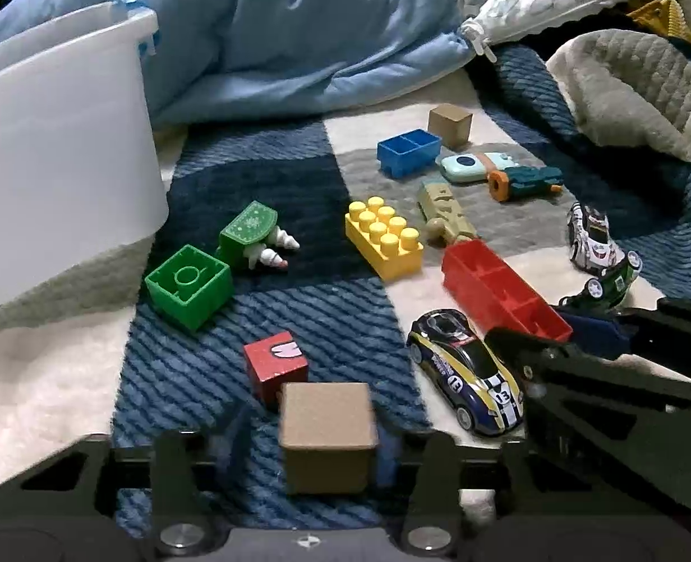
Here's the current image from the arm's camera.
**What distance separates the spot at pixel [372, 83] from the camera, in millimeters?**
373 millimeters

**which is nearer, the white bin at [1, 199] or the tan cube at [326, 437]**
the tan cube

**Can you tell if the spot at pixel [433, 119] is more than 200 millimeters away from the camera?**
yes

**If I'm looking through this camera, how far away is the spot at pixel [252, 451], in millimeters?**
145 millimeters

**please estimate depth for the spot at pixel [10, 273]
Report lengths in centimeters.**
19.1 centimeters

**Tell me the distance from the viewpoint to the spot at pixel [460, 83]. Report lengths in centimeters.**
40.6 centimeters

